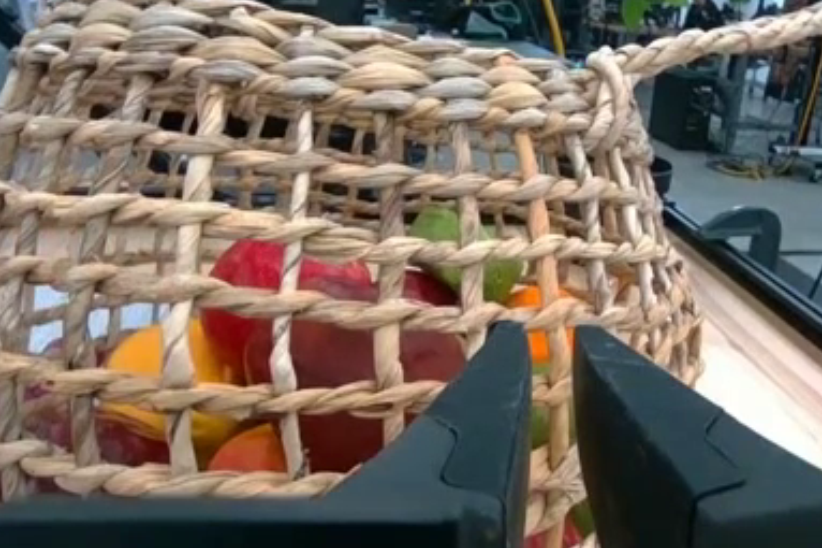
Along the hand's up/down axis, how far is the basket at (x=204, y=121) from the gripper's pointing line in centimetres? up by 1.7 cm
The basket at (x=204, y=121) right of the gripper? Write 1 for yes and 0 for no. 0
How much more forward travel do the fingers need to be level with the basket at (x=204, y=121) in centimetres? 8.9 cm
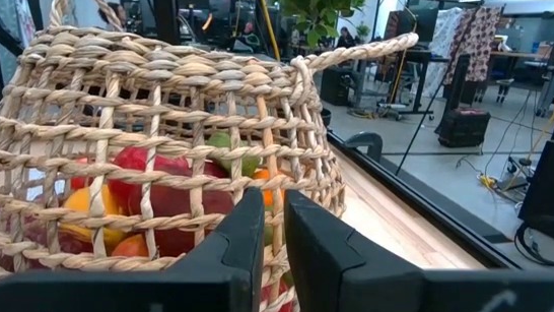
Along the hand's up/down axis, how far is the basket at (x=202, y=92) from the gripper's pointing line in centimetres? up by 1.4 cm
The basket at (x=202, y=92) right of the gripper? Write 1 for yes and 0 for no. 0
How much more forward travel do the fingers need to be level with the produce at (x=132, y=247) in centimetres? 4.8 cm
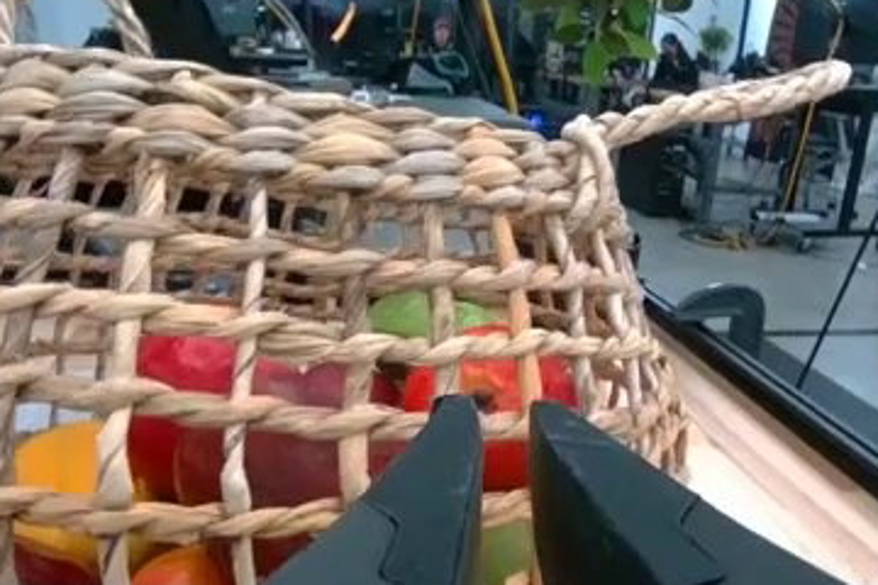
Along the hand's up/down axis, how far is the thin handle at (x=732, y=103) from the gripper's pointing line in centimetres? up by 2.0 cm
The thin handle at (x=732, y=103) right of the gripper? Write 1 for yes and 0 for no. 1
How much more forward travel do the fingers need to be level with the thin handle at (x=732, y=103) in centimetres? 18.9 cm
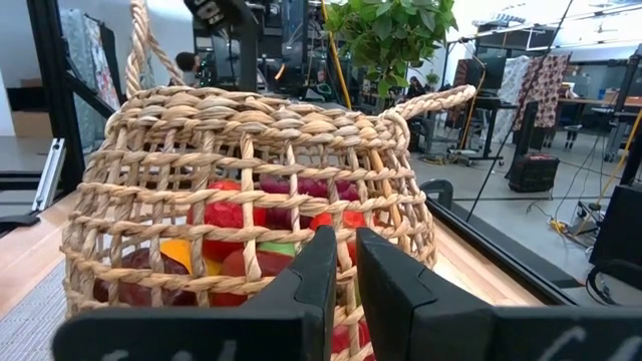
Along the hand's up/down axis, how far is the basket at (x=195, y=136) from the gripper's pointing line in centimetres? up by 2.0 cm
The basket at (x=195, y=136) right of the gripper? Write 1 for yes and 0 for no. 0
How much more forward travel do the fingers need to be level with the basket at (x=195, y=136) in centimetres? 6.6 cm
